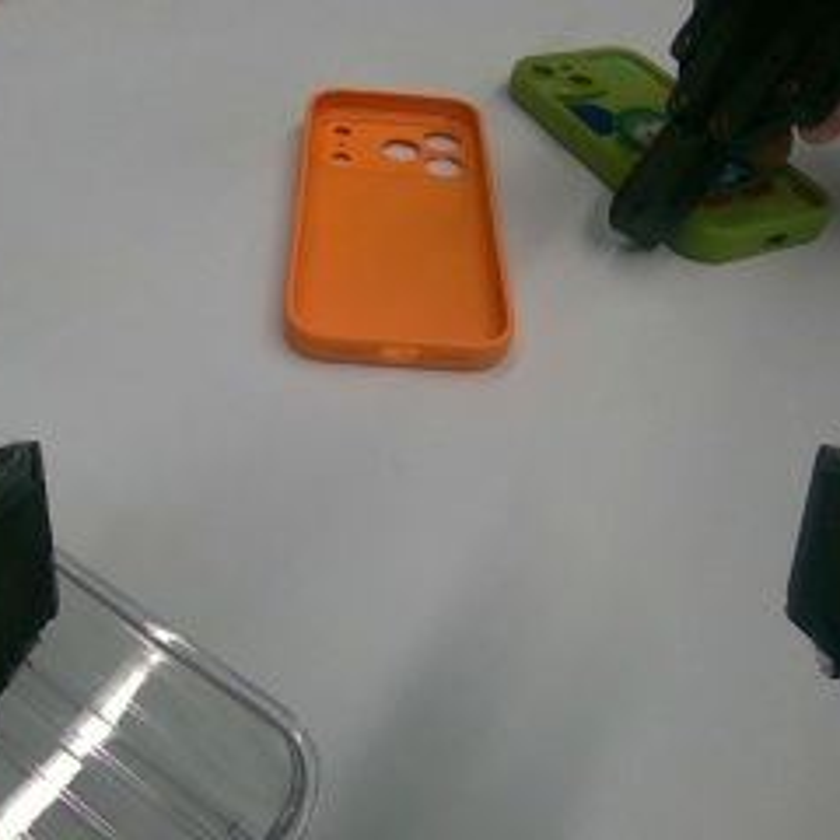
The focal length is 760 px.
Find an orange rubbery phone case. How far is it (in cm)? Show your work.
Pixel: (397, 285)
Opposite edges: (295, 222), (497, 236)
Apparent size = sqrt((497 - 295)^2 + (236 - 222)^2) = 202 px
Actual size ≈ 7.6 cm
Depth = focal length * actual size / apparent size = 760 * 7.6 / 202 = 28.6 cm
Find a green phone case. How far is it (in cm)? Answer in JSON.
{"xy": [593, 92], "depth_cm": 35.2}
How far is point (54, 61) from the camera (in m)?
0.36
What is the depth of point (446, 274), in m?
0.27
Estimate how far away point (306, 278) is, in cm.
26.7
